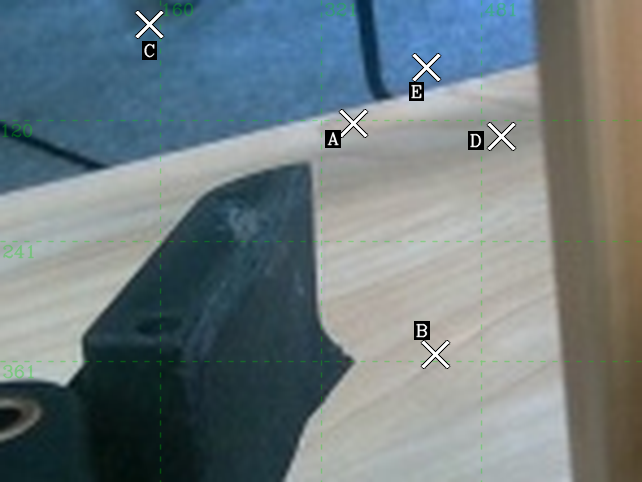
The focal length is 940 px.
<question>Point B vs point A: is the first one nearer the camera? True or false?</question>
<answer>True</answer>
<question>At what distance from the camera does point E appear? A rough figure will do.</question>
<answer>Looks like 4 ft.</answer>
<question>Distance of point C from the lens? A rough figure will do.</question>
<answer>It's roughly 5 ft from the lens.</answer>
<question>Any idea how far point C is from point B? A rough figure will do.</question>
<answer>Estimated: 4 ft.</answer>
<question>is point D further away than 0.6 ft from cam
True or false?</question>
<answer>True</answer>
